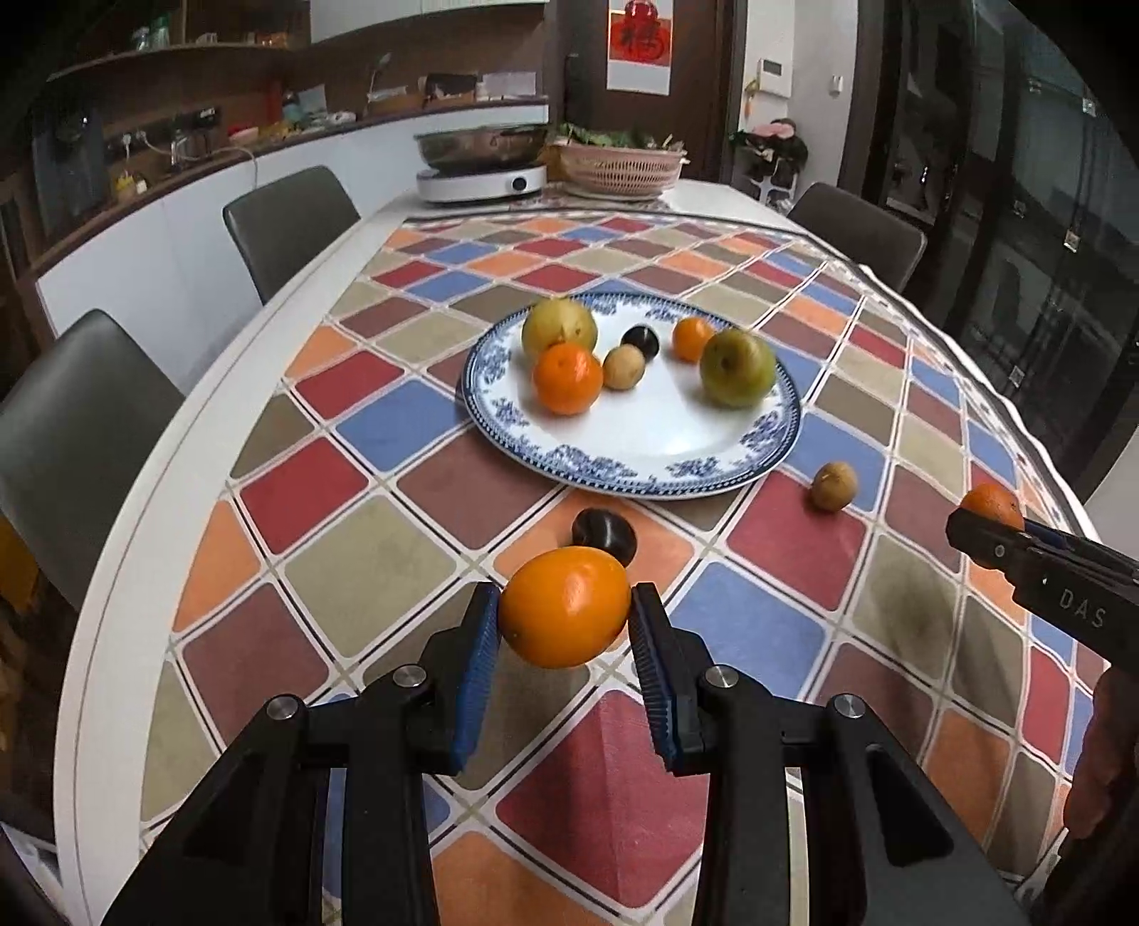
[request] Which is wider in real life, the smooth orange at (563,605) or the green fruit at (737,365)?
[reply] the green fruit
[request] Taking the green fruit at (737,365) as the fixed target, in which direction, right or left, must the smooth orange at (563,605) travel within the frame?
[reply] right
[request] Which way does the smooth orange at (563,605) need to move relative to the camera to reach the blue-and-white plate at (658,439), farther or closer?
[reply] farther
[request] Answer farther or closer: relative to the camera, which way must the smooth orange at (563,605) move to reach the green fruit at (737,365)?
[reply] farther
